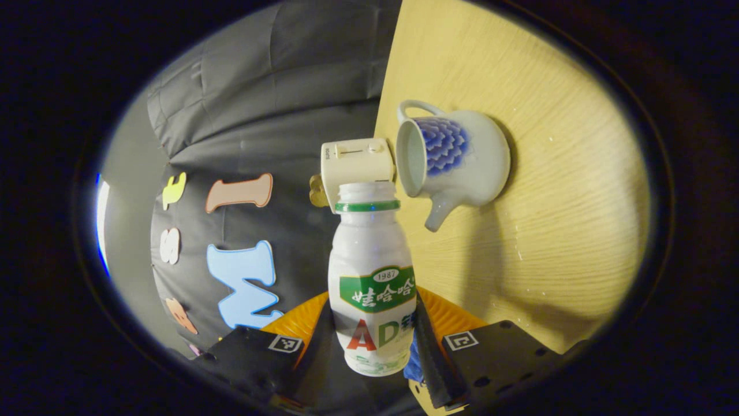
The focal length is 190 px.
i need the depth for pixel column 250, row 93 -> approximately 51.2 centimetres
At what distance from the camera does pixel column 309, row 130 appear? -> approximately 69.0 centimetres
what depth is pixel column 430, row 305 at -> approximately 10.5 centimetres
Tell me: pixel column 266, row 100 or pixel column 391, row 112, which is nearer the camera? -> pixel column 391, row 112
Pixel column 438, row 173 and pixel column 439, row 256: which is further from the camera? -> pixel column 439, row 256
